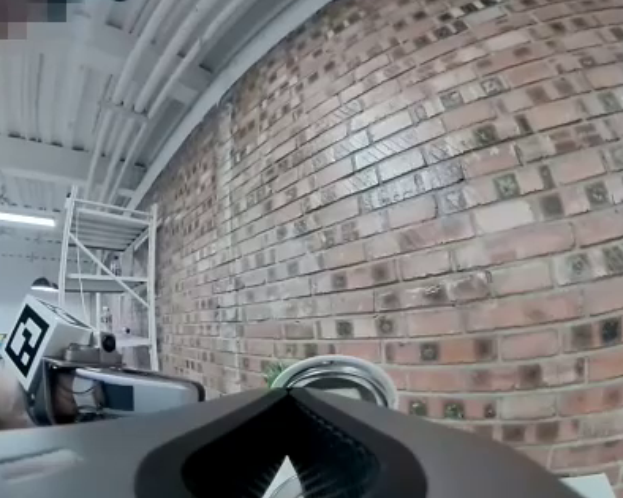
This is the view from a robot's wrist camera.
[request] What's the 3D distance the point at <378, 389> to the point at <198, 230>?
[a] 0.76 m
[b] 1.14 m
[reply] [b]
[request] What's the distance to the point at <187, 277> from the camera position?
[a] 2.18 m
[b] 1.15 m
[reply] [b]
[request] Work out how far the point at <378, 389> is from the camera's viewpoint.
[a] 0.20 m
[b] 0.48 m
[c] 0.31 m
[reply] [a]
